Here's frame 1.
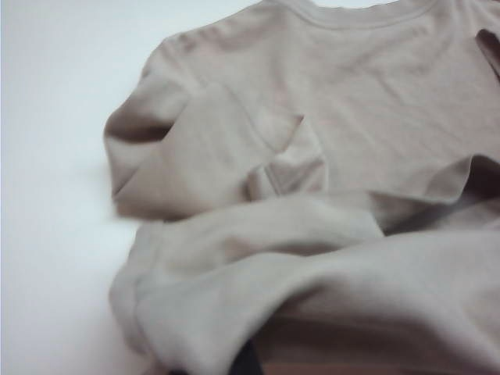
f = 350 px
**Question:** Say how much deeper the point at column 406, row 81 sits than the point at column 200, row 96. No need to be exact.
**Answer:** The point at column 406, row 81 is farther by 7 cm.

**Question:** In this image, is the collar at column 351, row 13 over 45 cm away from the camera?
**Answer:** no

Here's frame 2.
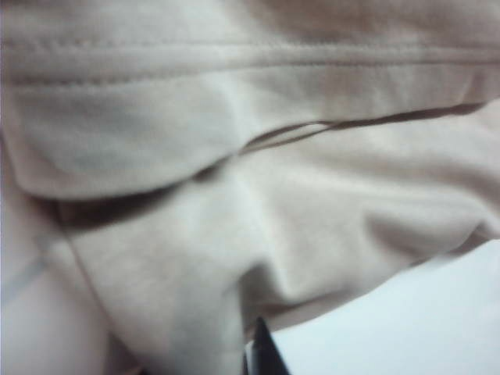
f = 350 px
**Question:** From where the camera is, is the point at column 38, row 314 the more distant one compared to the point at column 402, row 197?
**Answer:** no

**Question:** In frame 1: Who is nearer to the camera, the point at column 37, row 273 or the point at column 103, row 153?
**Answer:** Pretty sure it's the point at column 37, row 273.

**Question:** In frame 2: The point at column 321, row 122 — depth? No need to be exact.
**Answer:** 12 cm or so.

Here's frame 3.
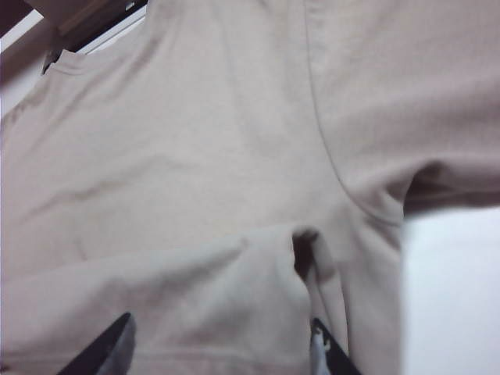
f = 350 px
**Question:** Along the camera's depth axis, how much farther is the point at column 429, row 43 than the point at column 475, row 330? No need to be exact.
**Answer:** The point at column 429, row 43 sits 5 cm further back.

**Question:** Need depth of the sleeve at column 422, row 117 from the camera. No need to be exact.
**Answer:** Around 18 cm.

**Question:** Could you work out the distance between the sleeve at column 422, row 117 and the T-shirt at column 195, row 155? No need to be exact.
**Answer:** Best guess: 15 cm.

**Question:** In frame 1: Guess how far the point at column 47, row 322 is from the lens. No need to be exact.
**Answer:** I'd estimate 21 cm.

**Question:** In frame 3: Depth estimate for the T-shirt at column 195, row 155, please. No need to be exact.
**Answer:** It's roughly 26 cm from the lens.

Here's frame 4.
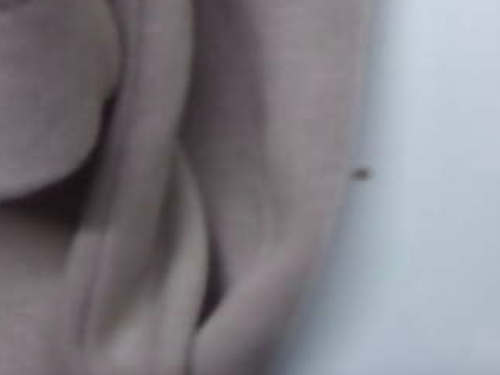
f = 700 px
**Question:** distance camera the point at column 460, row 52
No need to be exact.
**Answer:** I'd say 9 cm.

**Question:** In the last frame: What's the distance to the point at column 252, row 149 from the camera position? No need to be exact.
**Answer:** Depth: 10 cm.

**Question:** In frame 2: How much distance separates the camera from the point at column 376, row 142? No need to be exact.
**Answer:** It's roughly 13 cm from the lens.

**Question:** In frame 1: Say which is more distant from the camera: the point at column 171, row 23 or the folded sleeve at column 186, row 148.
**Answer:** Looks like the point at column 171, row 23.

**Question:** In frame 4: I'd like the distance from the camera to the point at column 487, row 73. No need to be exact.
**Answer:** Looks like 9 cm.

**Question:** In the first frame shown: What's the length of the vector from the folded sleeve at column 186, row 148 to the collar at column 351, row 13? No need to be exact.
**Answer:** It comes to 22 cm.

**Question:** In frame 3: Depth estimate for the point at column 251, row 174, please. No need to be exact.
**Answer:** 22 cm or so.

